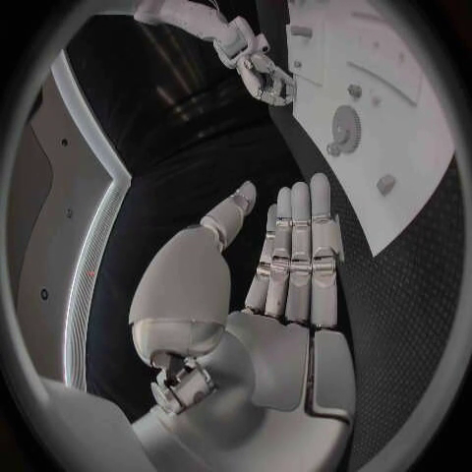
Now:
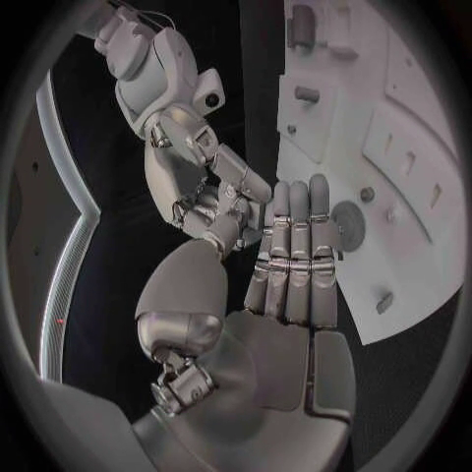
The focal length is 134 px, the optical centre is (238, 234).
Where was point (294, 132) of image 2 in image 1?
[300, 66]
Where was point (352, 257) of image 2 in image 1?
[352, 157]
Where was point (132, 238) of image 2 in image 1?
[160, 192]
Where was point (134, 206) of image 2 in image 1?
[161, 166]
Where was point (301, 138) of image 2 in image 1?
[305, 69]
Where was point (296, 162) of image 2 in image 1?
[305, 93]
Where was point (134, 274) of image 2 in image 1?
[161, 222]
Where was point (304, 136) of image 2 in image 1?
[307, 67]
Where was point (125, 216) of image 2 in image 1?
[153, 175]
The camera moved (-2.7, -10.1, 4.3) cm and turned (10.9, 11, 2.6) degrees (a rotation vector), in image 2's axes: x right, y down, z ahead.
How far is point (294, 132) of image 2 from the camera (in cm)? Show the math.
Same point in image 1: (300, 66)
Lens distortion: too large to triangulate
Depth ≈ 21.5 cm
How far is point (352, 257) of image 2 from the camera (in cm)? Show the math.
Same point in image 1: (352, 157)
Lens distortion: too large to triangulate
Depth ≈ 16.1 cm
